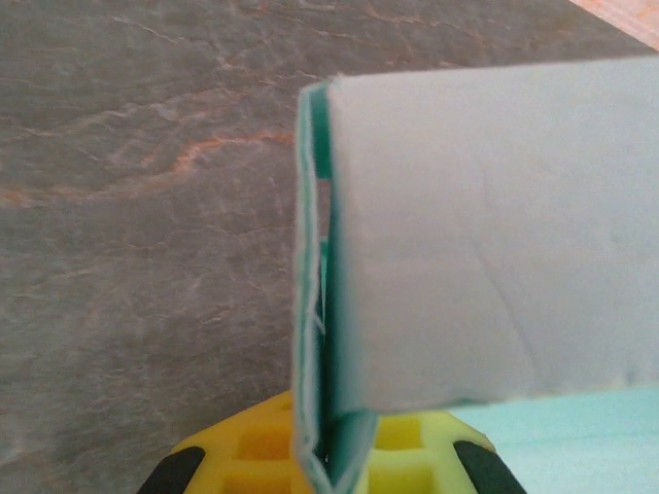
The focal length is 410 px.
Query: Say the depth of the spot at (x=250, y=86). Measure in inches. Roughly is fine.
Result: 9 inches
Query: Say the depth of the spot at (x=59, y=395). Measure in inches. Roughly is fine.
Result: 6 inches
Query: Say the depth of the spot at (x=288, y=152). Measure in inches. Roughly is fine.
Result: 9 inches
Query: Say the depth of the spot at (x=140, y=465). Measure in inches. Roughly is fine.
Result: 7 inches
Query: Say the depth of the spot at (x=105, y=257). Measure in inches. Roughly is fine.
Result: 7 inches
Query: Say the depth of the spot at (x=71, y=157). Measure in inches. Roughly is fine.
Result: 7 inches
